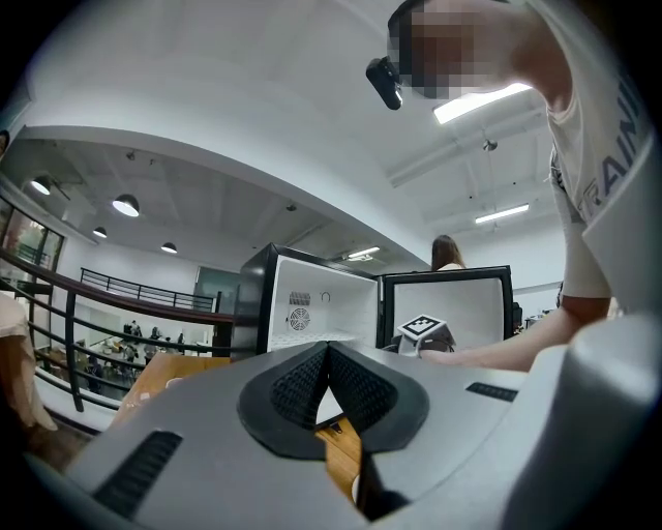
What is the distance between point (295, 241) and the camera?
4.381 m

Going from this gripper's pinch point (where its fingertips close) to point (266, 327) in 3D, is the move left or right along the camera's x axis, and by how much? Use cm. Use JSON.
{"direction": "left", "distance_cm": 12.4}

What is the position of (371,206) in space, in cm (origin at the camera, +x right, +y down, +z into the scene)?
(64.5, -86.3, 215.2)

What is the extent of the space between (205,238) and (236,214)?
169.7cm

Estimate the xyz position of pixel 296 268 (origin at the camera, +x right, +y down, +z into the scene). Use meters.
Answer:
(-0.077, 0.007, 0.384)

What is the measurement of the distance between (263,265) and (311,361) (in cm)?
26.2

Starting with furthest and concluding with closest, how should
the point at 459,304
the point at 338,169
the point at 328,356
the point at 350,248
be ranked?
the point at 350,248 → the point at 338,169 → the point at 459,304 → the point at 328,356

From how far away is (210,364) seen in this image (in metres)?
0.574

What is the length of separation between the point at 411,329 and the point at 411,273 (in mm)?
277

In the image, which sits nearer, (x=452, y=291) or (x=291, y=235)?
(x=452, y=291)

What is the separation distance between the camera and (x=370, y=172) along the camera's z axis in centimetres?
232.0

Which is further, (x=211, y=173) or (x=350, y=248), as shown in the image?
(x=350, y=248)

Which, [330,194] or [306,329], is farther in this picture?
[330,194]

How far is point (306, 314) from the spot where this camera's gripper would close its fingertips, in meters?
0.478

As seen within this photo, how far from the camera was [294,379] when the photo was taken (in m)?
0.069

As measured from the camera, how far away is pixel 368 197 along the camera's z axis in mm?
2155

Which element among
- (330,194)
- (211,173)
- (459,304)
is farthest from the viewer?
(211,173)

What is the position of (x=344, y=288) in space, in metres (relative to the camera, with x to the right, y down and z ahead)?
(0.070, 0.091, 0.619)

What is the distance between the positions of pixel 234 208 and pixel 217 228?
1.215 meters

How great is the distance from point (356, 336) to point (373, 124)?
271.0 centimetres

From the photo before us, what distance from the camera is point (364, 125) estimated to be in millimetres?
1818

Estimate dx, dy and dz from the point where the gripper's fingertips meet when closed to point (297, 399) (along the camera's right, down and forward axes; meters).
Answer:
(-0.024, 0.019, -0.041)

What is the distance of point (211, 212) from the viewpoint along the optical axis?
302.5 centimetres

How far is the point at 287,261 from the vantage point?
0.330m

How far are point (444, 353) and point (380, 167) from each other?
3122 millimetres

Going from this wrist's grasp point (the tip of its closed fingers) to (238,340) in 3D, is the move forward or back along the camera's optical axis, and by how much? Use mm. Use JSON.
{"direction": "forward", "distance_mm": 271}

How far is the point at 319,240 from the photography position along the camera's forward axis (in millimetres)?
4316
